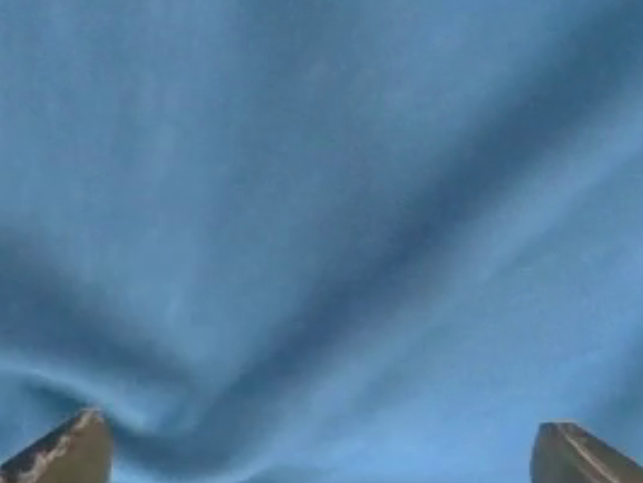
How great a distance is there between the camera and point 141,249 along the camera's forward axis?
6.94 inches

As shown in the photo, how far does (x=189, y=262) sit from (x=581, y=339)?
0.256 feet

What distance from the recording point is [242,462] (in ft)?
0.639

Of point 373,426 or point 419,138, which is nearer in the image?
point 419,138

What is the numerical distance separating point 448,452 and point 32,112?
105mm

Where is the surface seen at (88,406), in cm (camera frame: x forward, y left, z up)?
(18.9, 4.7, -3.3)

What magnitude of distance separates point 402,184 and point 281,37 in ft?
0.110

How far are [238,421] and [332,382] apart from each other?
0.021 meters

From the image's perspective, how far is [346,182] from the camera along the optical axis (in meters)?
0.172

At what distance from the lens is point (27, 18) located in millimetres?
160

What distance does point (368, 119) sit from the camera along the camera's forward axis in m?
0.168

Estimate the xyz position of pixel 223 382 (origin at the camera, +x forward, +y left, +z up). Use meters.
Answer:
(0.188, 0.019, -0.028)

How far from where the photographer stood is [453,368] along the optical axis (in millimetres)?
188

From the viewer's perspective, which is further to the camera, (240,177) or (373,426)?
(373,426)

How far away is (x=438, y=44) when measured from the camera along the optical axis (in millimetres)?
164

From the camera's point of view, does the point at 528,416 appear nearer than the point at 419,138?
No

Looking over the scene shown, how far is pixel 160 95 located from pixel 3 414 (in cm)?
7.3

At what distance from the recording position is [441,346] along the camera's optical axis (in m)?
0.186

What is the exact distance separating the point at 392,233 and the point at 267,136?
0.029 metres

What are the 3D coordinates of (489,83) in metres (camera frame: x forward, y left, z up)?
(0.166, -0.029, 0.027)

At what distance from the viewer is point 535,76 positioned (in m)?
0.166
